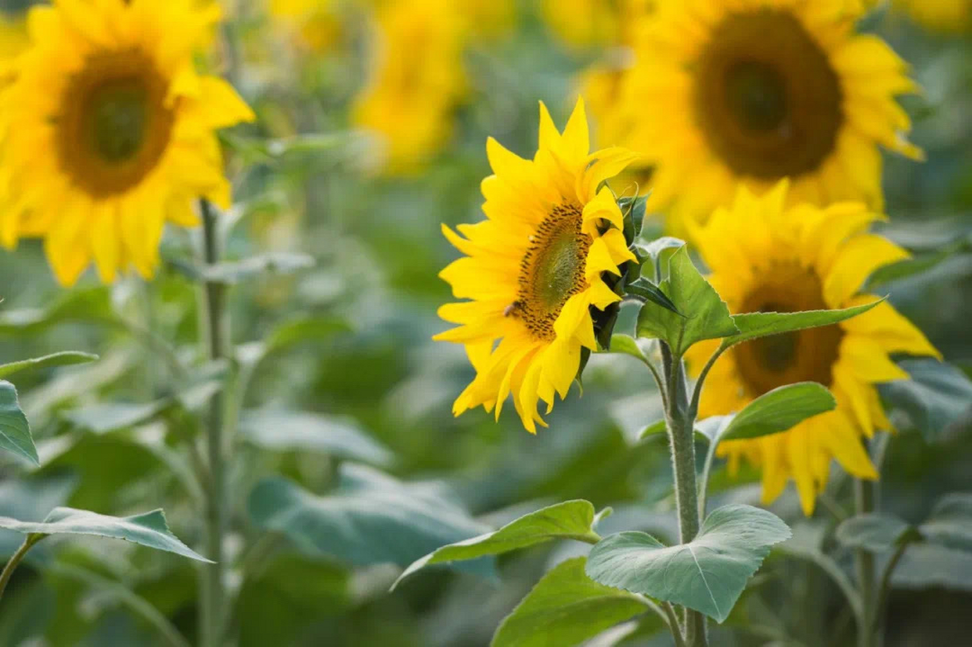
Input: Camera distance of the sunflower near x=823, y=356?
[a] 0.72 m [b] 1.08 m
Output: [b] 1.08 m
Input: How far is the sunflower head near x=535, y=267 from the sunflower near x=823, y=356?
[a] 0.12 m [b] 0.23 m
Output: [b] 0.23 m
Input: how big is the sunflower near x=823, y=356 lengthwise
[a] 0.20 m [b] 0.29 m
Output: [a] 0.20 m
